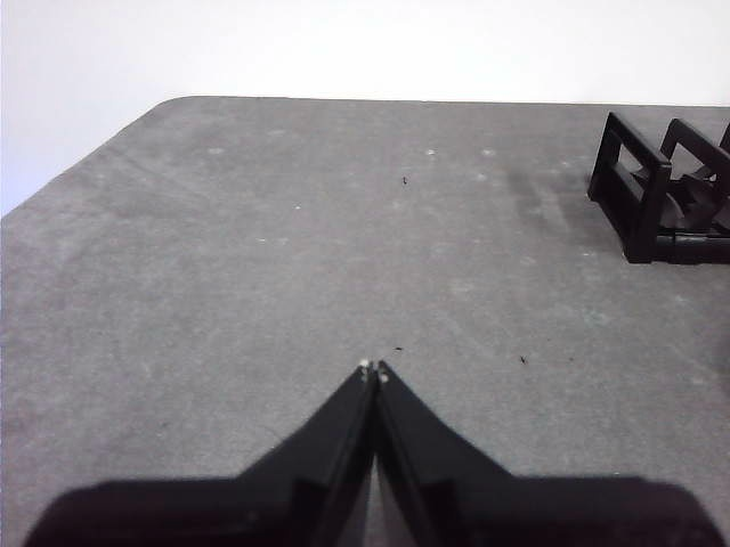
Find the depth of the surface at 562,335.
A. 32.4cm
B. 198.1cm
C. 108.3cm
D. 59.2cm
A.
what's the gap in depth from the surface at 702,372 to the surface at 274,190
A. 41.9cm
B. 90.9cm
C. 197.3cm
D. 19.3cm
D.
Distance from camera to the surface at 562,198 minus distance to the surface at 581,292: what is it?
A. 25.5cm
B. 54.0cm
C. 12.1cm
C.
